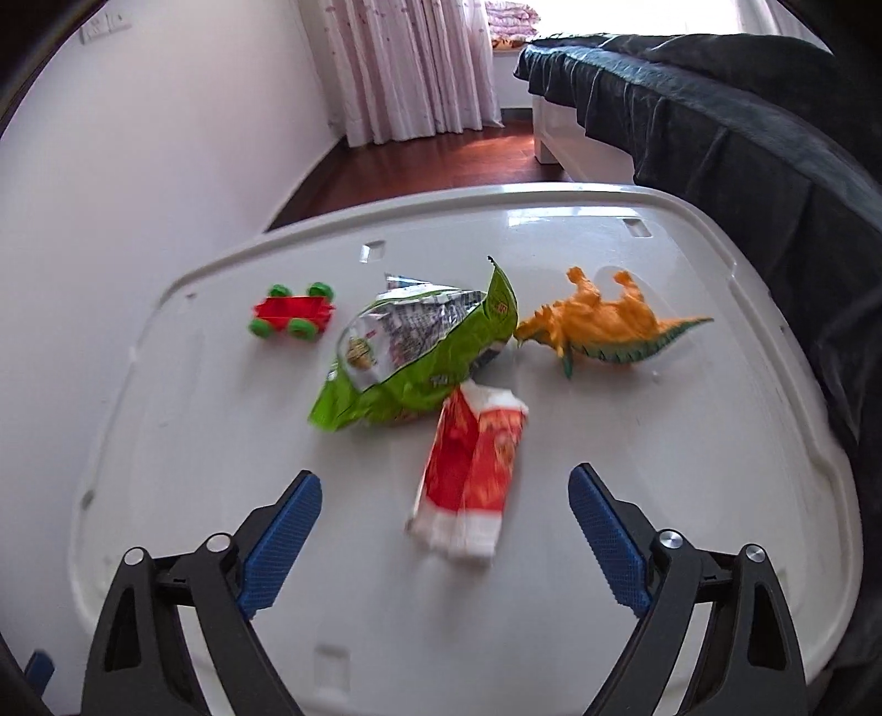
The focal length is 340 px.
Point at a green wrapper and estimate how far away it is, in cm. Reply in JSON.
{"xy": [420, 339], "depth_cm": 15.6}
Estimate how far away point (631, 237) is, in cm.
23.1
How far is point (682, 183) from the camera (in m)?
0.27
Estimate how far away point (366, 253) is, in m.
0.26
